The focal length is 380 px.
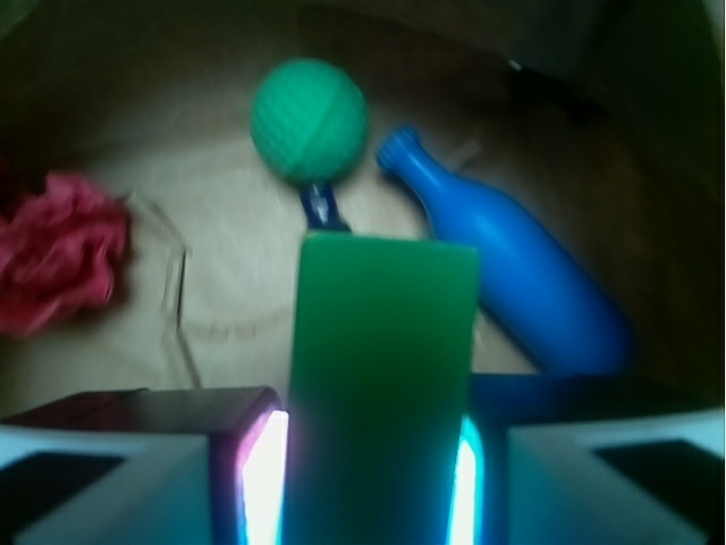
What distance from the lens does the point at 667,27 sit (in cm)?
6.0

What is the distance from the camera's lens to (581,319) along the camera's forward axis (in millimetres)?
118

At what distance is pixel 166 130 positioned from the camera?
13.9 centimetres

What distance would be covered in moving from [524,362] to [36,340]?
190mm

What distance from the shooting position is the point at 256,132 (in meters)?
0.126

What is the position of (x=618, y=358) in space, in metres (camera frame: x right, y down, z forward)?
(0.089, 0.026, 0.116)

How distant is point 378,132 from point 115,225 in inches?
4.01

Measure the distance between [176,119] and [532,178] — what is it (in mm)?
136

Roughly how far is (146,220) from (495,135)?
138 mm

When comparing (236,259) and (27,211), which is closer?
(27,211)

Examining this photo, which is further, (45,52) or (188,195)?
(188,195)

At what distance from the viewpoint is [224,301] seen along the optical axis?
144mm

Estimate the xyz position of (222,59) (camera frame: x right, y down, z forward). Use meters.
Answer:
(-0.043, -0.078, 0.129)

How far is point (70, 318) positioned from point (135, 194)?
0.177 ft

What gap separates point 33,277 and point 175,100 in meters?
0.078

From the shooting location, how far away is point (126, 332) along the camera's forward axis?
14.0cm

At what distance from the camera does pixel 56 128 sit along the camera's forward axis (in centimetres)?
12.2

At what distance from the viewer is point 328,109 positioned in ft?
0.386

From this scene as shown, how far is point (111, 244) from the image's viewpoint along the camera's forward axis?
0.414 feet

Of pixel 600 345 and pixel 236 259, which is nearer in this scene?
pixel 600 345

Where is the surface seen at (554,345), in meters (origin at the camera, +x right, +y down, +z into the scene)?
(0.070, 0.023, 0.122)
